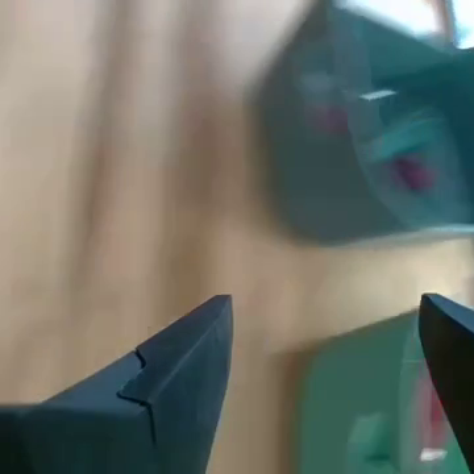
How much more forward travel do the fingers need to be level with the teal bin at (373, 429) (cm)? No need to be exact. Say it as you would aloud. Six centimetres
In the eye-in-hand camera, how far vertically is the teal bin at (373, 429) from the gripper's approach line (cm)? No need to be exact. Say it as you would aloud. Ten centimetres down
Relative to my fingertips, how far to the side is the teal bin at (373, 429) (cm)? No need to be exact. Say it as you would aloud. Three centimetres to the right
